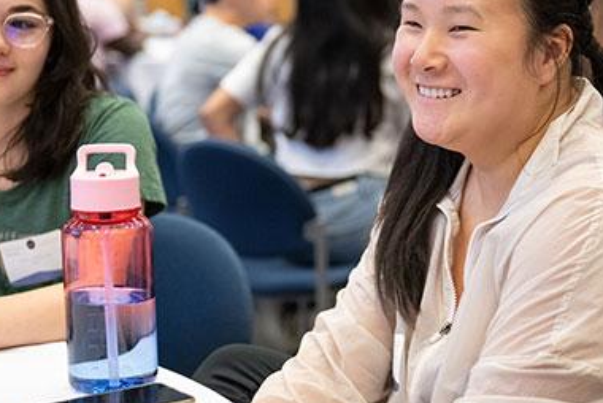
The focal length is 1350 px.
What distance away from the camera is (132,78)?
8.19 metres

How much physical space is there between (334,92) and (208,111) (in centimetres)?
79

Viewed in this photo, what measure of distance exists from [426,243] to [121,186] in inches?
21.4

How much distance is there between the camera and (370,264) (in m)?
2.38

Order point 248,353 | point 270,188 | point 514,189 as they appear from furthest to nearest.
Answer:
point 270,188, point 248,353, point 514,189

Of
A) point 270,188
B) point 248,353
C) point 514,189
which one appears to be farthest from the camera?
point 270,188

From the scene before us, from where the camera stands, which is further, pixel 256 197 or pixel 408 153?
pixel 256 197

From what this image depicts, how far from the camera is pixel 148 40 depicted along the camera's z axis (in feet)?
31.1

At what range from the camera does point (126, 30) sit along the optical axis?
323 inches

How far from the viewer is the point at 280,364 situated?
2563 mm

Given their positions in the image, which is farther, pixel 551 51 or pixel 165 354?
pixel 165 354

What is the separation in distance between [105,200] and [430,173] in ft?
1.90

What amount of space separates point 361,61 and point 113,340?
2.60 m

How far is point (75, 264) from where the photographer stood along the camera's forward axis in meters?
2.16

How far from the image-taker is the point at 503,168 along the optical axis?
2179 mm

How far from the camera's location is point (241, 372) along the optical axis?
8.29ft

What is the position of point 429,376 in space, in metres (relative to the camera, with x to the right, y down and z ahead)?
(0.21, 0.28, 2.18)

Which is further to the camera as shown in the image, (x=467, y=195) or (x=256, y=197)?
(x=256, y=197)

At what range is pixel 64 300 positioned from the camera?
237 cm

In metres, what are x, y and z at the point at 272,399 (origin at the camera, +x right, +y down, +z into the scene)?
(-0.05, 0.34, 2.33)

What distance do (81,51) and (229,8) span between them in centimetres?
339

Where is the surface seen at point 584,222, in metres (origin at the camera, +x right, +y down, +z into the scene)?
(0.41, 0.03, 1.95)

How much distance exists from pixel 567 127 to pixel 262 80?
9.48ft
